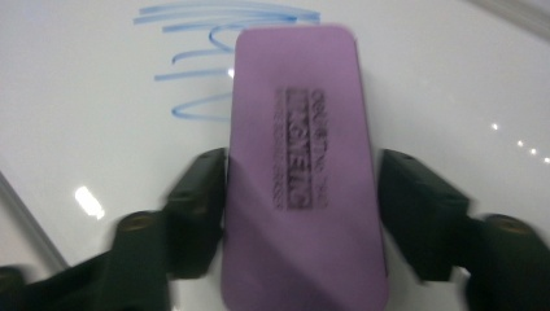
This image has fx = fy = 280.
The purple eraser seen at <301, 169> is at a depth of 0.083 meters.
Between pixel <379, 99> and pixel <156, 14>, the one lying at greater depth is pixel <156, 14>.
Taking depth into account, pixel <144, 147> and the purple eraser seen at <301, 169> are 0.088 meters apart.
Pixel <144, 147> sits 0.135 meters from the camera.
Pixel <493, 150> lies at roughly 0.128 meters from the camera.
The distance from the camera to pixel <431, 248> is 0.066 meters.
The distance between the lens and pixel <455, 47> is 0.150 meters.
